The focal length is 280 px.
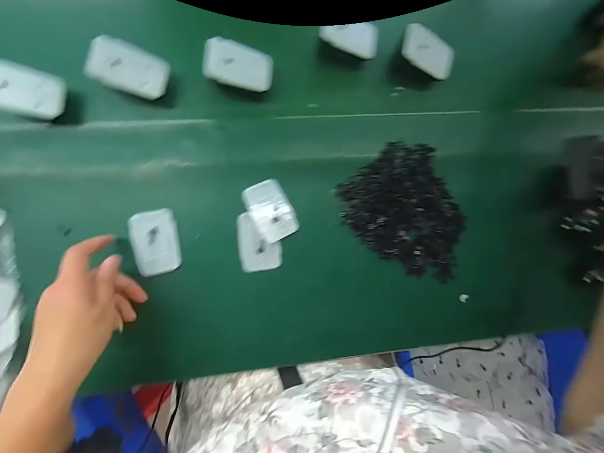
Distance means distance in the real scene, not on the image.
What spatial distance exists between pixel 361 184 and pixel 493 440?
0.845 feet

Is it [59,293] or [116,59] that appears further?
[116,59]

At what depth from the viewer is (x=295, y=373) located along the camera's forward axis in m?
0.33

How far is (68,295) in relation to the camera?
235 mm

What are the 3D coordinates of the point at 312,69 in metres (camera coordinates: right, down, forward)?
(0.014, -0.212, 0.375)

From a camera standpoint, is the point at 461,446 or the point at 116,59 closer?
the point at 461,446

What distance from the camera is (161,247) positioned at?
1.034 feet

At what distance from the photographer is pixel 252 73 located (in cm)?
31.2

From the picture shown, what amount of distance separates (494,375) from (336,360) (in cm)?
47.9

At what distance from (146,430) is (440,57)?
2.517 ft

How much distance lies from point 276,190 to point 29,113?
0.27m

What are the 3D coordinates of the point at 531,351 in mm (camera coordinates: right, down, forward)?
(507, 275, 612)

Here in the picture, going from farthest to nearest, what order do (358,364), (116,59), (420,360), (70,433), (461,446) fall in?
(420,360) → (358,364) → (116,59) → (70,433) → (461,446)

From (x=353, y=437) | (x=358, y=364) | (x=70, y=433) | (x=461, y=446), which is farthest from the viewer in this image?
(x=358, y=364)

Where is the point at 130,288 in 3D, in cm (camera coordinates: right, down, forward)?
(-18.6, 6.7, 30.1)

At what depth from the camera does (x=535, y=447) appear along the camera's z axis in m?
0.17

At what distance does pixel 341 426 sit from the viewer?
207 millimetres

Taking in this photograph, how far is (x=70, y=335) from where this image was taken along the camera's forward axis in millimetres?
225

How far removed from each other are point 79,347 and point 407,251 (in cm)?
34.8

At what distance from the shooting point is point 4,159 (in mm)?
291

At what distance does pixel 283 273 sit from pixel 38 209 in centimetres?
30.9

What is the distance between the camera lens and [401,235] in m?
0.34

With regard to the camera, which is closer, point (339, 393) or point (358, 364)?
point (339, 393)
